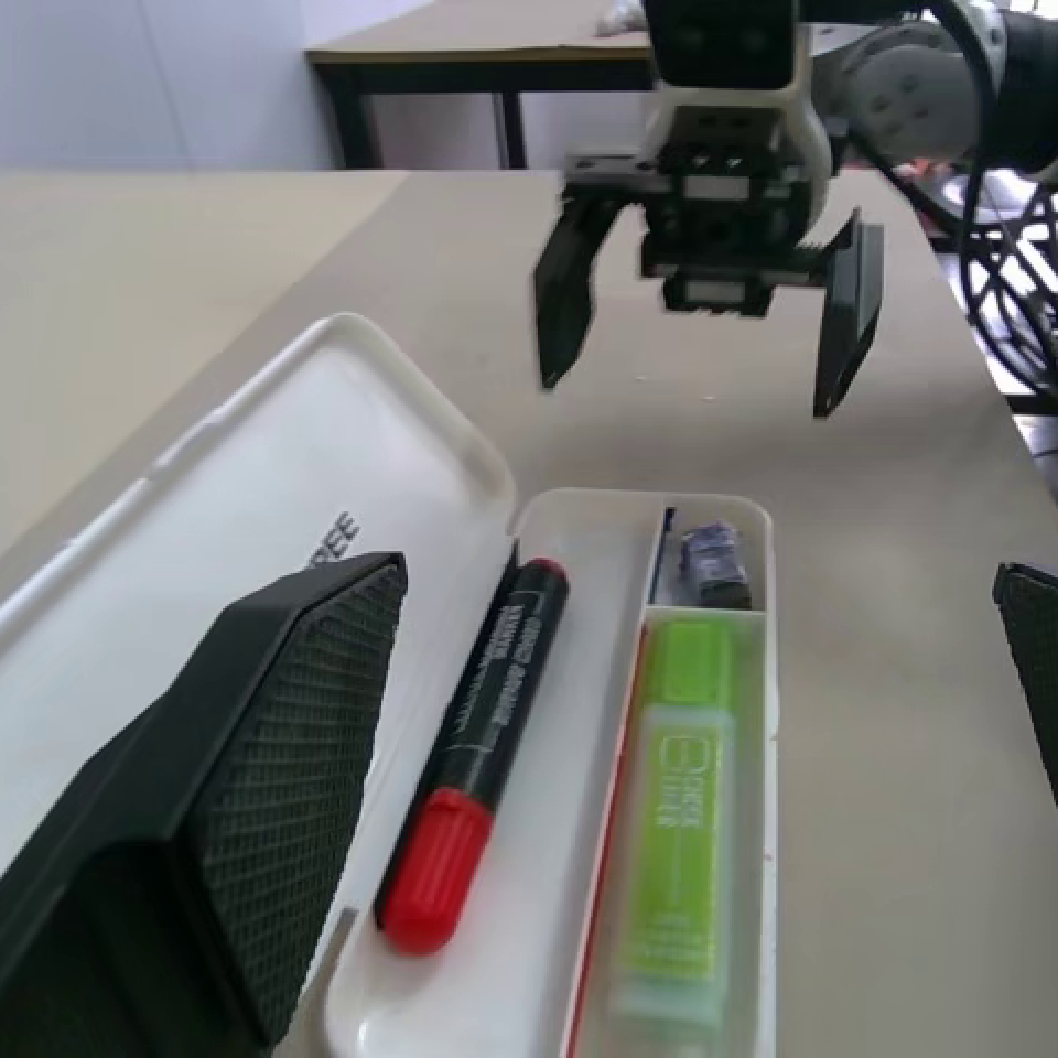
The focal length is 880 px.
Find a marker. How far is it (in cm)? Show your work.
Pixel: (486, 717)
Opposite edges: (446, 746), (510, 767)
Span in the image = √((510 − 446)² + (767 − 746)²) = 67 px
Actual span ≈ 1.8 cm
Depth = focal length × actual span / span in the image = 880 × 1.8 / 67 = 23.6 cm
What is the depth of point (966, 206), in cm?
36.8
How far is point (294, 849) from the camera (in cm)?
7.1
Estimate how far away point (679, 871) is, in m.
0.209
